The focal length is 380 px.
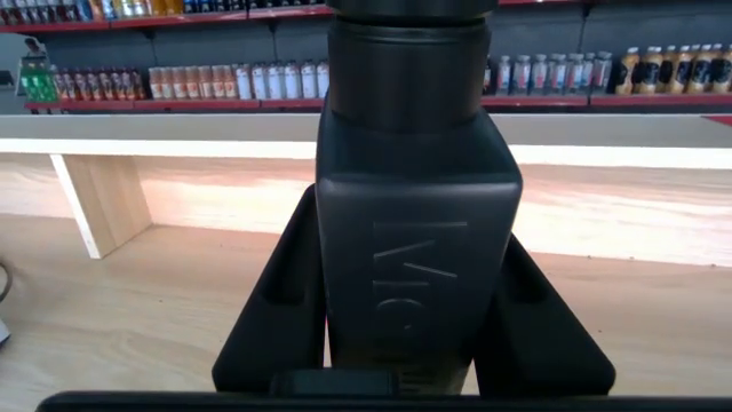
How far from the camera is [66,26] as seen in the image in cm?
171.4

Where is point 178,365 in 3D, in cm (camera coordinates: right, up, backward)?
(-16.7, -14.2, -33.8)

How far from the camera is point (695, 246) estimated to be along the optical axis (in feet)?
1.285

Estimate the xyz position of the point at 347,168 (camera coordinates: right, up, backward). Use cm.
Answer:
(-0.3, 0.6, -6.3)

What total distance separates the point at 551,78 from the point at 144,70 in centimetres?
204.5

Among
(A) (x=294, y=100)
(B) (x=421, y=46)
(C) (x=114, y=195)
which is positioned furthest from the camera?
(A) (x=294, y=100)

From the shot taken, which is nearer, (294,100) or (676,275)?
(676,275)

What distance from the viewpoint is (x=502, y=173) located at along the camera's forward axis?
63mm

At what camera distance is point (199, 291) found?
0.434 metres

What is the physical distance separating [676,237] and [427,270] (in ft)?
1.460

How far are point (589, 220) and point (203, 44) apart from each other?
2072 mm

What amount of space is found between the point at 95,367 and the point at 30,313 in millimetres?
148

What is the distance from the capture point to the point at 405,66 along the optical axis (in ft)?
0.209

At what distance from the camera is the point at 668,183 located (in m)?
0.367

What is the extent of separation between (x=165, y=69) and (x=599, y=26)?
6.464 ft

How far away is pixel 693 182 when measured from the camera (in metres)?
0.361

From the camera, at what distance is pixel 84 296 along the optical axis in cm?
43.8

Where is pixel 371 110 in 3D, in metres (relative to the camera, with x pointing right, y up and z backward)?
(0.001, 0.018, -0.069)

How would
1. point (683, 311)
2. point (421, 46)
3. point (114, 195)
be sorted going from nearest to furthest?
point (421, 46)
point (683, 311)
point (114, 195)

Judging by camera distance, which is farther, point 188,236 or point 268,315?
point 188,236

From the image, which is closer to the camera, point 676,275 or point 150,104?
point 676,275

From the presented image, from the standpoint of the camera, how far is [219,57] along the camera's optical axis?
1.972 metres

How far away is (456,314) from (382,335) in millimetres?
17
